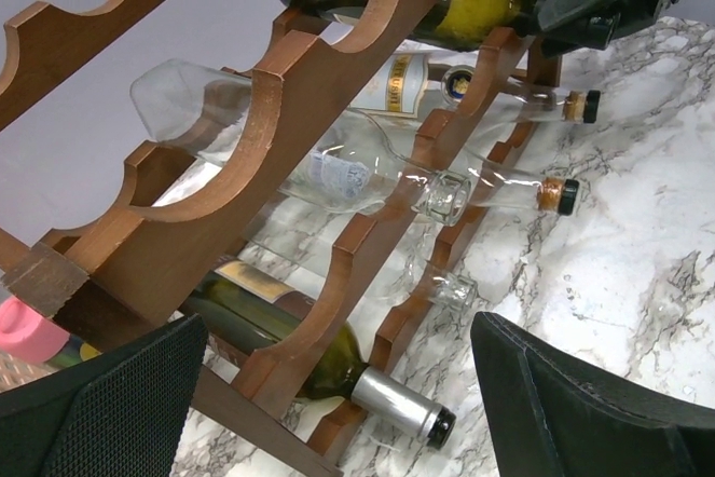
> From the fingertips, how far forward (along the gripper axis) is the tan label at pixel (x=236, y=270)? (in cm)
15.4
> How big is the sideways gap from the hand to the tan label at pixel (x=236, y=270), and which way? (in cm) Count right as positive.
-8.9
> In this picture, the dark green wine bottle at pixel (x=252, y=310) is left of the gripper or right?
left
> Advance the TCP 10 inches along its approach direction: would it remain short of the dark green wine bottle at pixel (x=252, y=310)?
no
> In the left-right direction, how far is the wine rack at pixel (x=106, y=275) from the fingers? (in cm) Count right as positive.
-6.6
